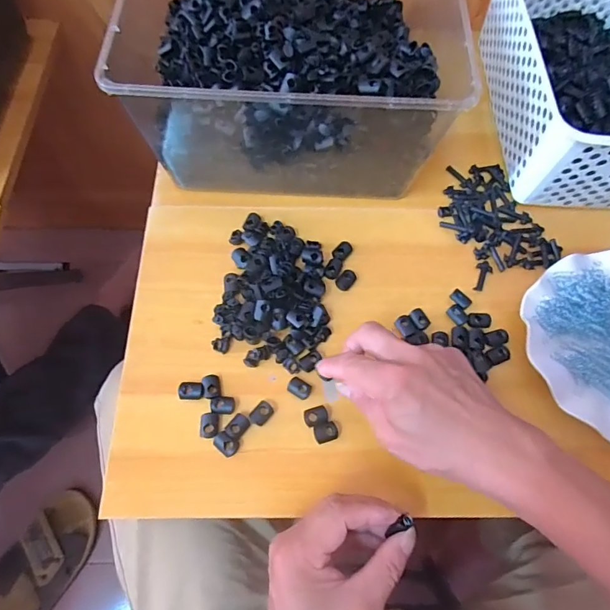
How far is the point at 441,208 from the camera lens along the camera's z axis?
0.47 m

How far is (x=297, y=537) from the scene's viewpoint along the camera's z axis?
27.6cm

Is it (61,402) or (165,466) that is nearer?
(165,466)

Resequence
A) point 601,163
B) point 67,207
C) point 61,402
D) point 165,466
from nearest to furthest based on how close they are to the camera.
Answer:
point 165,466 < point 601,163 < point 61,402 < point 67,207

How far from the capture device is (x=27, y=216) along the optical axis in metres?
0.87

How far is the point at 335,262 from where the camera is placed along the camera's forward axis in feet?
1.42

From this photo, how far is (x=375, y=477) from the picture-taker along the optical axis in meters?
0.35

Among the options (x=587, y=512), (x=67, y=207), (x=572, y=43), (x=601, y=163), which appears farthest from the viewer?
(x=67, y=207)

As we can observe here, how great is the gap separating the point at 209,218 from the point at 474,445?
0.32 meters

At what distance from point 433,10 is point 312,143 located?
0.28 m

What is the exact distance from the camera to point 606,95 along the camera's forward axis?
466mm

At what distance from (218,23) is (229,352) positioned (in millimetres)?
307

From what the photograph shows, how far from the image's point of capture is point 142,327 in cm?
39.9

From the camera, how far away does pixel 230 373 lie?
0.39 metres

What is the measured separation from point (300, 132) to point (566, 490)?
33.8 cm

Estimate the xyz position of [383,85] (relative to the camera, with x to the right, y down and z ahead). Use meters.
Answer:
(0.070, -0.197, 0.390)

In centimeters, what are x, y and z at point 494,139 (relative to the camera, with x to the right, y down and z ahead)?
(21.9, -19.1, 50.2)

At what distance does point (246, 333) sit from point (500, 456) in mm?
223

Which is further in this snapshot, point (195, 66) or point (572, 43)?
point (572, 43)

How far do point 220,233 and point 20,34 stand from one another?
0.37 meters

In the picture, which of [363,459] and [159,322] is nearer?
[363,459]

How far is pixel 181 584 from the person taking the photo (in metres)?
0.36

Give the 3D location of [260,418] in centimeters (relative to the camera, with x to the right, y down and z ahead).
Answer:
(-3.8, 9.7, 36.7)
